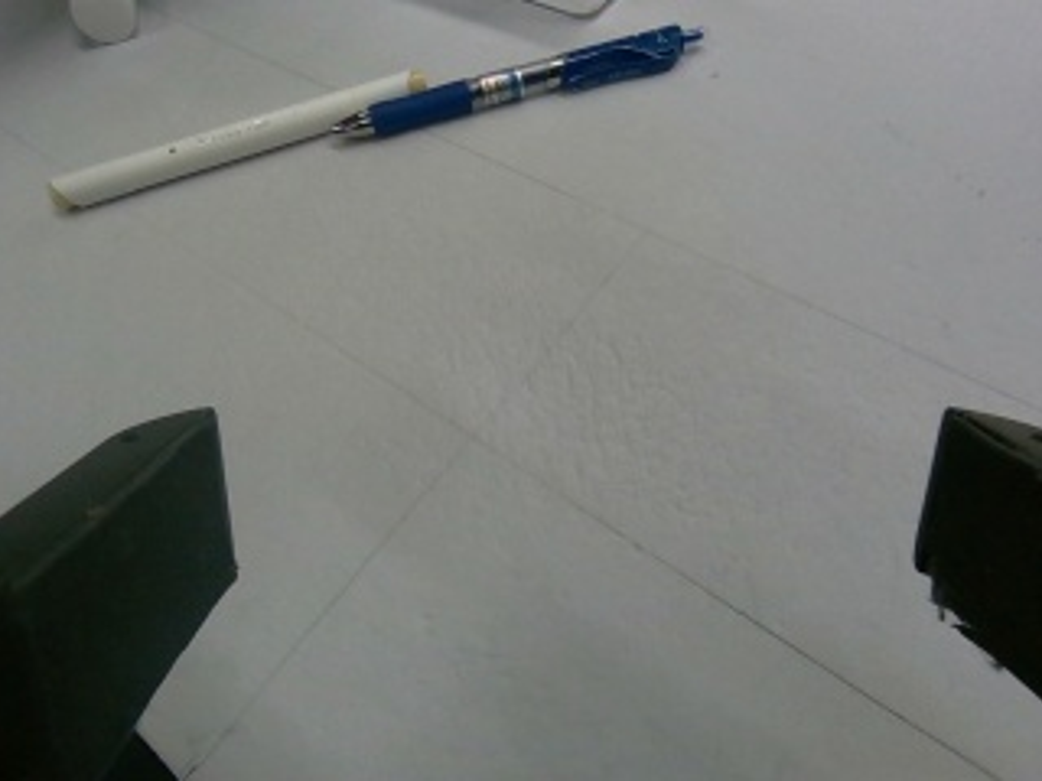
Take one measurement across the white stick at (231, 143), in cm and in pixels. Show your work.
Actual span: about 14.6 cm
Edges: (54, 197), (425, 84)
Apparent span = sqrt((425 - 54)^2 + (197 - 84)^2) = 388 px
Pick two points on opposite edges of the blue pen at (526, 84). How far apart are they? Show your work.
Actual span: about 14.1 cm
Edges: (344, 133), (697, 40)
Apparent span = sqrt((697 - 344)^2 + (133 - 40)^2) = 365 px
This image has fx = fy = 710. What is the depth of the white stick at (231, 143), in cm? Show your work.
Depth = focal length * actual span / apparent span = 710 * 14.6 / 388 = 26.7 cm
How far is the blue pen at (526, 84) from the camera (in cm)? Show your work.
Depth = focal length * actual span / apparent span = 710 * 14.1 / 365 = 27.4 cm
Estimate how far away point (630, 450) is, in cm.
19.2
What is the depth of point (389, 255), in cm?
23.8
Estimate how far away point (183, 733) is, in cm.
16.8
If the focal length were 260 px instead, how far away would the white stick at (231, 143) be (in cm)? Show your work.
Depth = focal length * actual span / apparent span = 260 * 14.6 / 388 = 9.8 cm
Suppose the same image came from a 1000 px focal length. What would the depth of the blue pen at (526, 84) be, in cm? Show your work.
Depth = focal length * actual span / apparent span = 1000 * 14.1 / 365 = 38.6 cm
